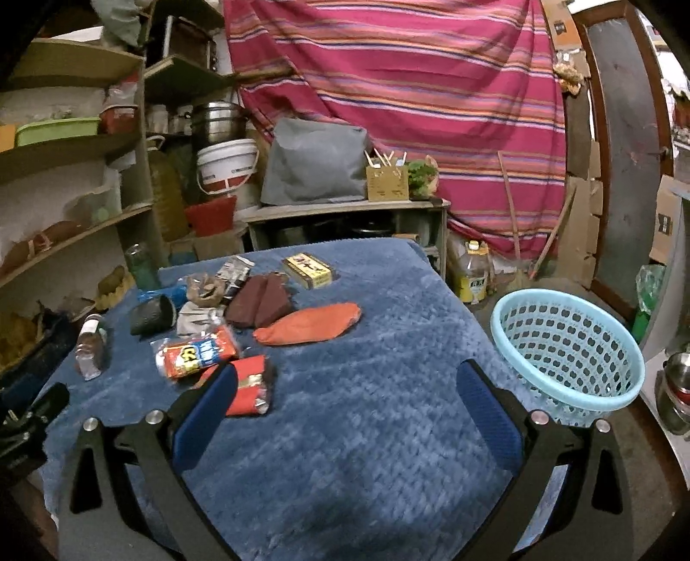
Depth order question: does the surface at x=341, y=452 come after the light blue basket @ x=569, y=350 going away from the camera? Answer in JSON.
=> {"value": false}
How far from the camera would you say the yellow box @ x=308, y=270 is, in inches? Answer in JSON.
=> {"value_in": 18.5}
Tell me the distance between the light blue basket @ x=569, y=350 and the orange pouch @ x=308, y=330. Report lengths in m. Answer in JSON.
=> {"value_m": 0.434}
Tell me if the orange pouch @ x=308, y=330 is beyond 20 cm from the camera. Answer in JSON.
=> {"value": true}
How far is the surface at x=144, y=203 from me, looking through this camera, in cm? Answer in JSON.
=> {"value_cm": 75.9}
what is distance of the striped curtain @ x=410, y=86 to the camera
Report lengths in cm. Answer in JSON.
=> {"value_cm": 100.8}
